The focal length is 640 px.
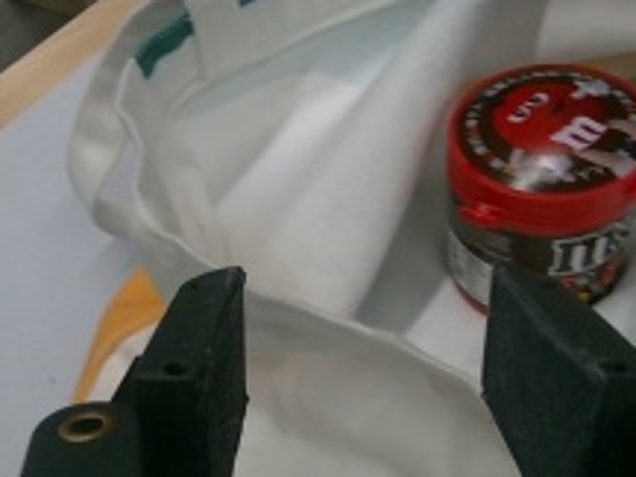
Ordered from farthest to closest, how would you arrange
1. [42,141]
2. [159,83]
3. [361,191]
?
[42,141] > [159,83] > [361,191]

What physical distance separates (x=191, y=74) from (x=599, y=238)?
159mm

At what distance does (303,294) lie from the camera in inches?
8.14

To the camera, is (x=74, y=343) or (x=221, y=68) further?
(x=74, y=343)

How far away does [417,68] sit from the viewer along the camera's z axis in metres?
0.231

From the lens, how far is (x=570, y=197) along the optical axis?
7.34 inches

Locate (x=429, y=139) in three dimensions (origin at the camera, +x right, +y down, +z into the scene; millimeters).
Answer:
(40, -35, 231)

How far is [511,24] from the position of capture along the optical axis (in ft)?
0.805

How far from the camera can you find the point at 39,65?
47.4 centimetres

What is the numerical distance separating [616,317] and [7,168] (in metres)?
0.326

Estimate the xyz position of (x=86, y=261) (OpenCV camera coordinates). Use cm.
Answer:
(-11.3, 1.2, 30.7)

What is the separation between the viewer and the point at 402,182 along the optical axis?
223 millimetres

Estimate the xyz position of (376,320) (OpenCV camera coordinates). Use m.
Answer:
(0.023, 0.033, 0.253)

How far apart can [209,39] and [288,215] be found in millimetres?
78

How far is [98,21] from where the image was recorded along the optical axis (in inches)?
19.59

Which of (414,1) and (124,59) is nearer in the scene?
(124,59)

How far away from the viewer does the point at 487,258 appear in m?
0.219

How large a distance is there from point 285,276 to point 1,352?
0.509 feet

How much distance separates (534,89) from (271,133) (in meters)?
0.106

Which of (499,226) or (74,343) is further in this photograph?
(74,343)

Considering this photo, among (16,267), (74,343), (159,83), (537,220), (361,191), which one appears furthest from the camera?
(16,267)

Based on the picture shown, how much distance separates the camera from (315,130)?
269 mm

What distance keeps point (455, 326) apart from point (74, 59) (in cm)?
36.1
